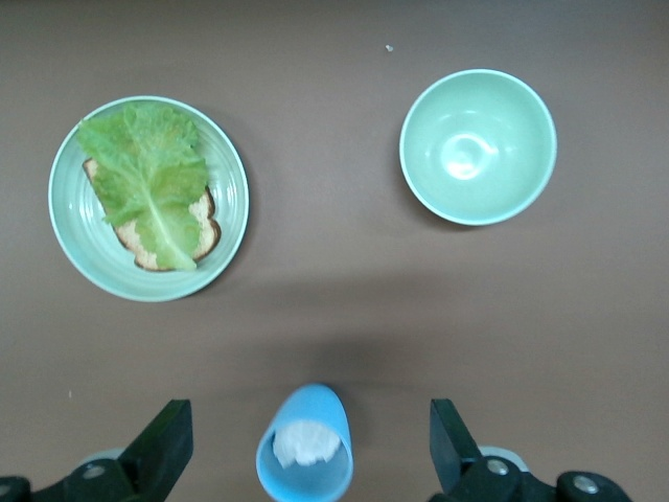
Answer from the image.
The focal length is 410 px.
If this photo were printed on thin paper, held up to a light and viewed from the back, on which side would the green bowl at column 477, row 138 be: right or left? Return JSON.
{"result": "left"}
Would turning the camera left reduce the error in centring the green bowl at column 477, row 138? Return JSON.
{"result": "no"}
